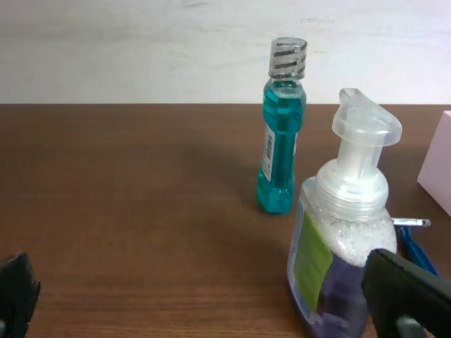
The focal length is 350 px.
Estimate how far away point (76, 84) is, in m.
0.62
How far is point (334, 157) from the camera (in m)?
0.46
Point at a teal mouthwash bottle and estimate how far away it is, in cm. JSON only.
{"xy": [283, 91], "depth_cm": 31.3}
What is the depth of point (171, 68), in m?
0.60
